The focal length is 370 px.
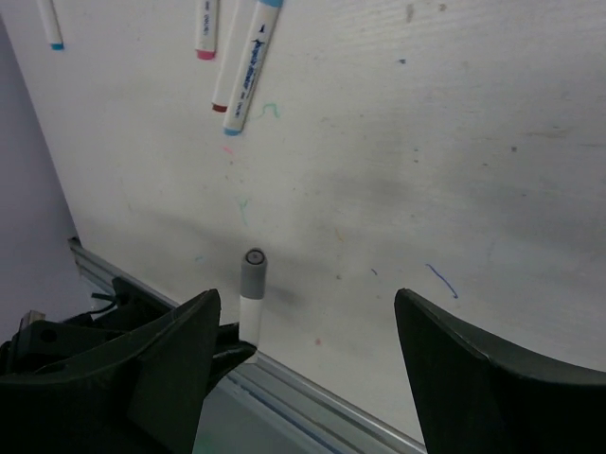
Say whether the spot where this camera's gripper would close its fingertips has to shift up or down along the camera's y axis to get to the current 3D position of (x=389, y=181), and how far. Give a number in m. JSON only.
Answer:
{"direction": "up", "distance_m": 0.046}

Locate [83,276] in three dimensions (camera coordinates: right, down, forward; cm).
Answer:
(-44.0, 8.5, 71.6)

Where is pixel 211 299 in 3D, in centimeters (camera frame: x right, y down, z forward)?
(-3.5, 2.4, 13.2)

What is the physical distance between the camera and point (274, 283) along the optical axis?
310 millimetres

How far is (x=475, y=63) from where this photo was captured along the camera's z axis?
0.16 m

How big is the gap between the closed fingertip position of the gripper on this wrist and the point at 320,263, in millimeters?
115

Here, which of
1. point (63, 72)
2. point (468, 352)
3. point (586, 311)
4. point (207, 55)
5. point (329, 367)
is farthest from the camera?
point (63, 72)

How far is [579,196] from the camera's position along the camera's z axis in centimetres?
14.8

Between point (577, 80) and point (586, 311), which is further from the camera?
point (586, 311)

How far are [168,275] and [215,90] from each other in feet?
0.89

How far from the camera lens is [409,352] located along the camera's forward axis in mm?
128

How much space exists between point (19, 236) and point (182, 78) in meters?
0.53

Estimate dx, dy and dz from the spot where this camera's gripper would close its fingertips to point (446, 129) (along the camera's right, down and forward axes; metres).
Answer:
(0.065, -0.067, 0.025)

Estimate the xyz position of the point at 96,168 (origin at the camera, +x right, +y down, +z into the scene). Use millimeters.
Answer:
(-283, -85, 487)

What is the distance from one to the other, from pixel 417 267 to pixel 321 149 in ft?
0.29

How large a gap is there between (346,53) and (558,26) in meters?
0.10

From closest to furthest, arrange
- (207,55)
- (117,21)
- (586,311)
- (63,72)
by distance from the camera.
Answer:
1. (586,311)
2. (207,55)
3. (117,21)
4. (63,72)

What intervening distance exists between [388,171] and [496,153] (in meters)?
0.06

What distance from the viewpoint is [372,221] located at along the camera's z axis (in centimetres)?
22.1

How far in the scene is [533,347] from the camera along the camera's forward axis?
0.18 metres

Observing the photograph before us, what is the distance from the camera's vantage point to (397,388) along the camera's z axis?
257mm

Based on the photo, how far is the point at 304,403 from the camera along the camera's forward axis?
342 mm

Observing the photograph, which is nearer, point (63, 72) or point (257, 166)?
point (257, 166)

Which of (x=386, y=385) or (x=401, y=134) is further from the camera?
(x=386, y=385)

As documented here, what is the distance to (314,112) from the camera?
0.22 metres

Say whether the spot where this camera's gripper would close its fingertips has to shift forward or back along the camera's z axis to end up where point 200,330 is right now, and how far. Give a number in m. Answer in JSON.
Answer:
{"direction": "back", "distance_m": 0.030}

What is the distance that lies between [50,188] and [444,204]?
702 millimetres
